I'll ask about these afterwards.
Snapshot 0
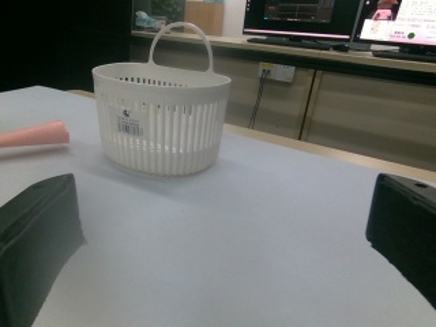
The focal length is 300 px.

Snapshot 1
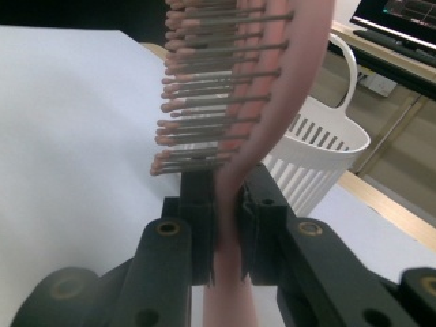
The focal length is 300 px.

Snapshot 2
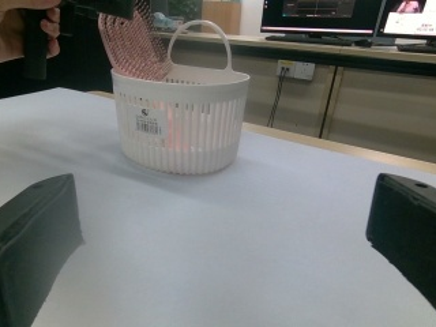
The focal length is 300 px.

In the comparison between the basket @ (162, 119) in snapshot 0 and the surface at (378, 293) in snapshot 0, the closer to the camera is the surface at (378, 293) in snapshot 0.
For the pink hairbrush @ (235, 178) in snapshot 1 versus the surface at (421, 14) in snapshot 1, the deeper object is the surface at (421, 14) in snapshot 1.
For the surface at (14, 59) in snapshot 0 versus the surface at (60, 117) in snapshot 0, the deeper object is the surface at (14, 59) in snapshot 0.
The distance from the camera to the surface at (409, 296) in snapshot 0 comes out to 21.1 cm.
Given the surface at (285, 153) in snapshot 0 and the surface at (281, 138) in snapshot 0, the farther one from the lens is the surface at (281, 138) in snapshot 0.
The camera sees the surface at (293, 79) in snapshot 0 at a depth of 143.7 cm.
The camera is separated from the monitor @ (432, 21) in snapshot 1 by 139.7 cm.
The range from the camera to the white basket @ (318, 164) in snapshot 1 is 21.5 cm.
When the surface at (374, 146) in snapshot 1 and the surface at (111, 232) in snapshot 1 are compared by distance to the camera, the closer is the surface at (111, 232) in snapshot 1.
